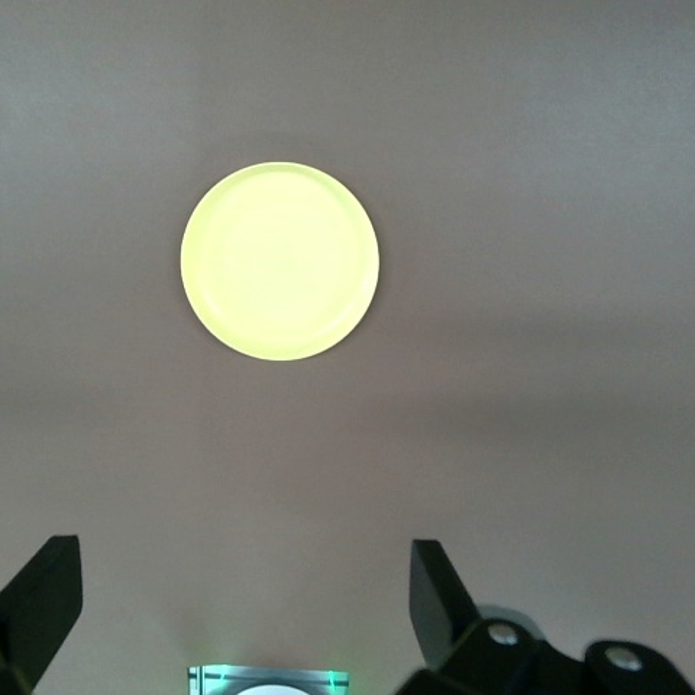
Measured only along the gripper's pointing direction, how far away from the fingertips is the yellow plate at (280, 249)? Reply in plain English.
The fingertips would draw even with the yellow plate at (280, 249) after a forward move of 384 mm.

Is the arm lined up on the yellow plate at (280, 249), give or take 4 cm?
no

